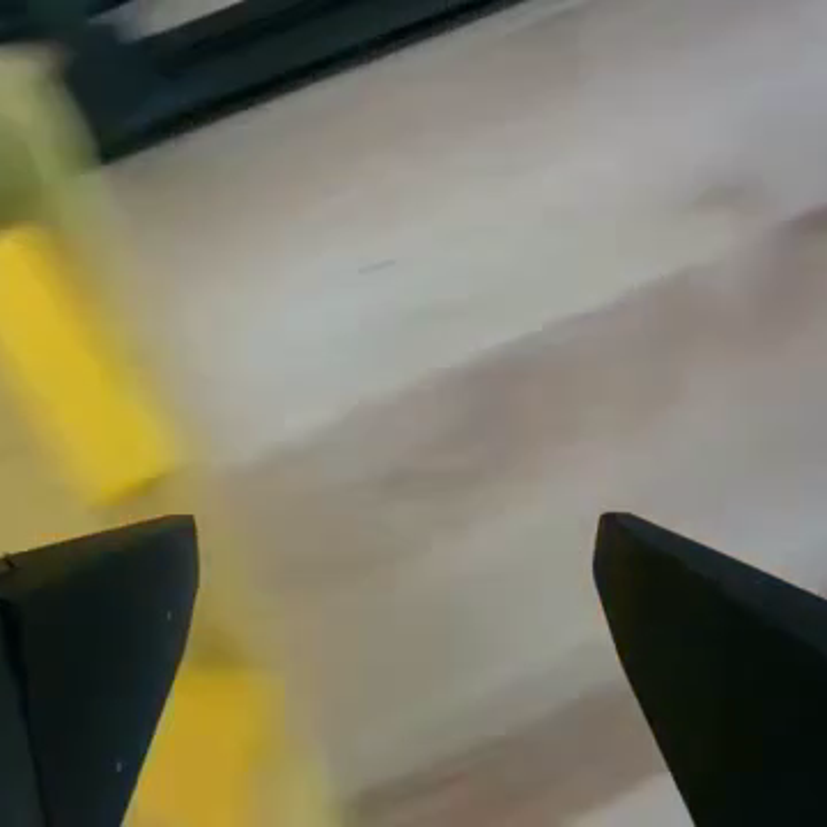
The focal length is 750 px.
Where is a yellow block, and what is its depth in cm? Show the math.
Pixel: (33, 320)
Endpoints: (16, 395), (103, 336)
Size in pixels = sqrt((103 - 16)^2 + (395 - 336)^2) = 105 px
Real size ≈ 2.8 cm
Distance = focal length * real size / size in pixels = 750 * 2.8 / 105 = 20.0 cm
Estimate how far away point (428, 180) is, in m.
0.222
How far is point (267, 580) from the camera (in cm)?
21.0
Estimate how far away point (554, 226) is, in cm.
22.3
